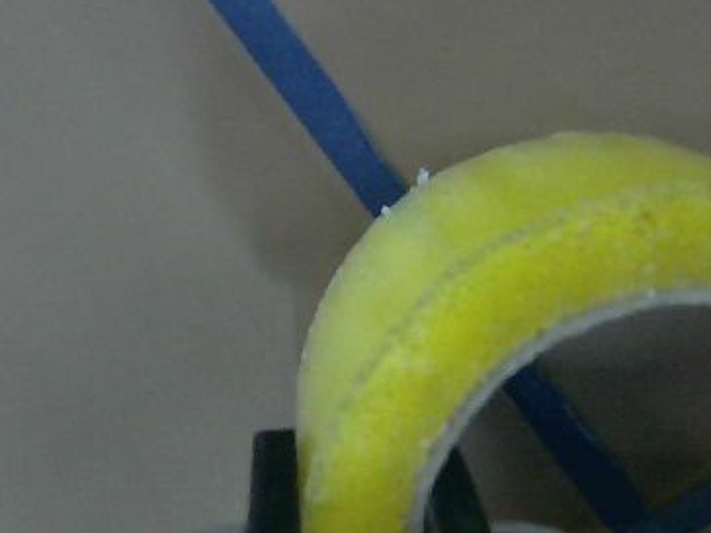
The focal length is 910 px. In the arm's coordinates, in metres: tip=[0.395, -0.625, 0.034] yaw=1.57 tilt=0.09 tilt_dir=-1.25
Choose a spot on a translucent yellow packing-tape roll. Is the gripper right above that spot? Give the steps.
Translucent yellow packing-tape roll: pixel (540, 239)
Where the gripper would land: (352, 486)
Offset right in the picture ≈ 0.027 m
Offset up in the picture ≈ 0.050 m
Picture right, in the arm's axes = (cos(yaw), sin(yaw)) = (cos(1.57), sin(1.57)) = (0.001, 1.000)
Picture up, in the arm's axes = (-sin(yaw), cos(yaw)) = (-1.000, 0.001)
Move = offset right × picture right + offset up × picture up = 0.027 × (0.001, 1.000) + 0.050 × (-1.000, 0.001) = (-0.050, 0.027) m
Target = tip + move = (0.395, -0.625) + (-0.050, 0.027) = (0.345, -0.598) m
Length of the move = √((-0.050)² + 0.027²) = 0.057 m
Lined up (within 0.02 m)? 0.057 ≥ 0.02, so no
